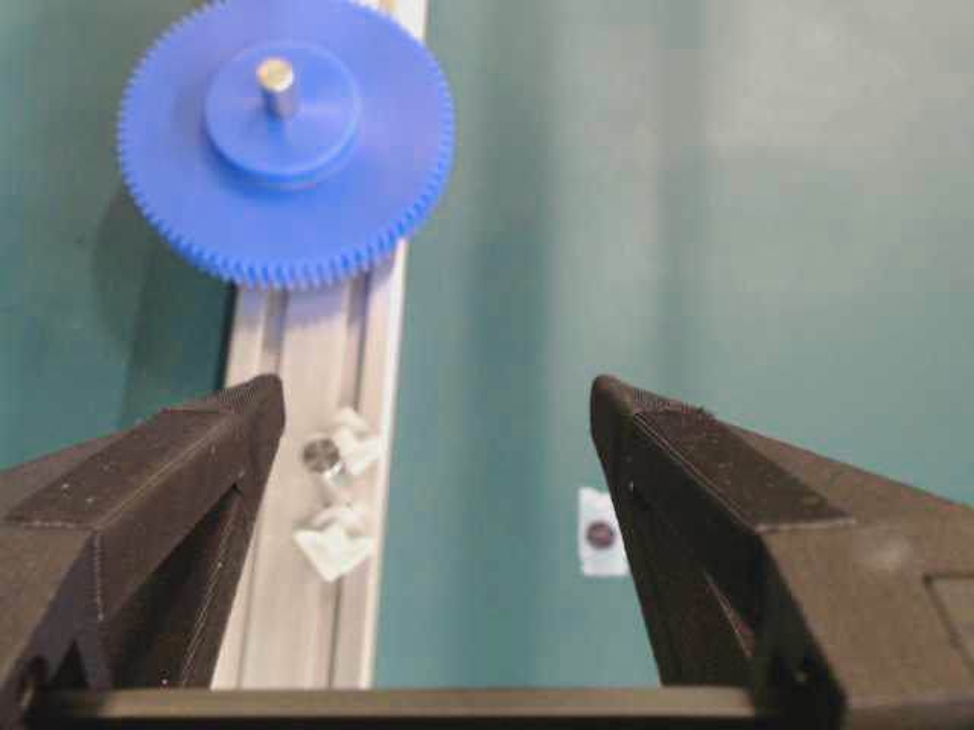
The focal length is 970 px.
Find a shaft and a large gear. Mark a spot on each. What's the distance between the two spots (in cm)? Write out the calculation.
Shaft: pixel (277, 84), depth ≈ 31.8 cm
Large gear: pixel (286, 183), depth ≈ 33.1 cm
Gap across the image ≈ 3.0 cm
Depth gap = 33.1 − 31.8 = 1.3 cm
Distance = √(gap across the image² + depth gap²) = √(3.0² + 1.3²) = 3.3 cm
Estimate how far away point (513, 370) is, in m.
0.378
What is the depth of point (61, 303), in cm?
37.4
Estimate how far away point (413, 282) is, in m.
0.388
